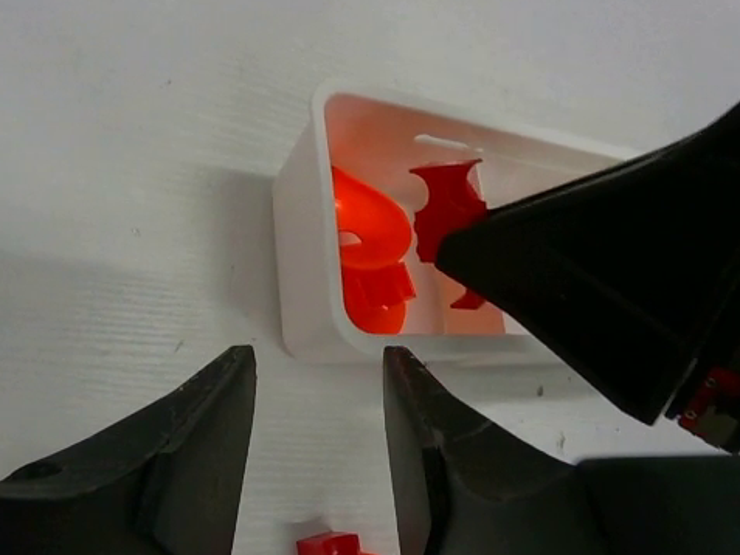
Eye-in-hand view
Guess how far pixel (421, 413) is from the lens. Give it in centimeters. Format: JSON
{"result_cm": 9.9}
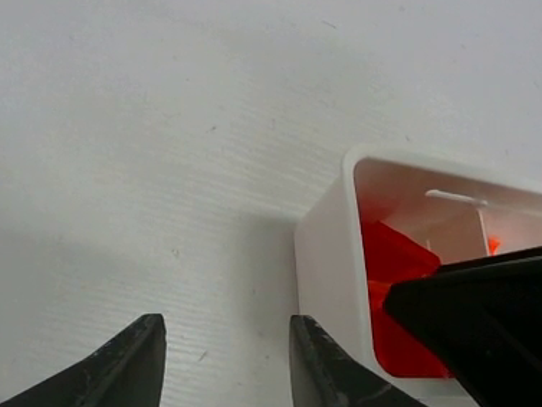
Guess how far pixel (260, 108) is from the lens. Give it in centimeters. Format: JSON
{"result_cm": 29.4}
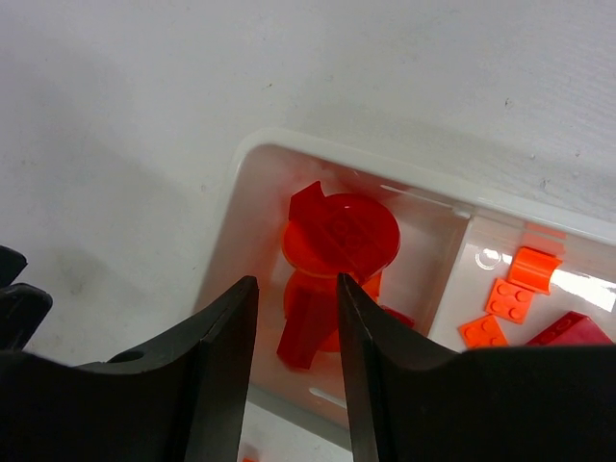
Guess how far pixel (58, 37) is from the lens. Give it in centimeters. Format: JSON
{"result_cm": 25.1}
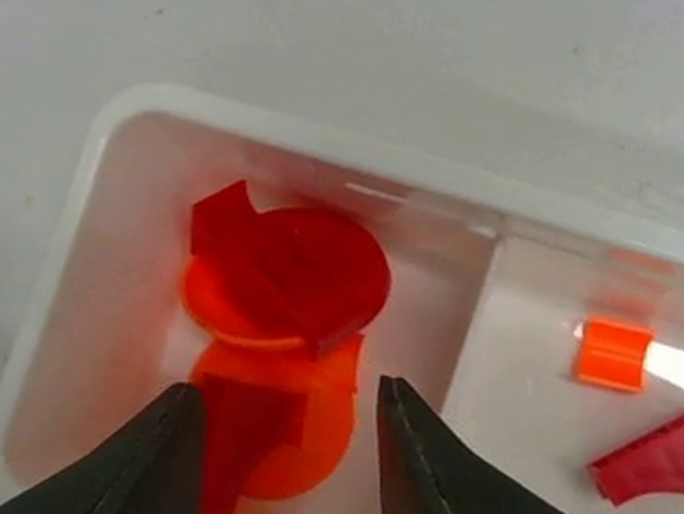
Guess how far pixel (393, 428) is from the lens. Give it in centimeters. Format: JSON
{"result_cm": 12.0}
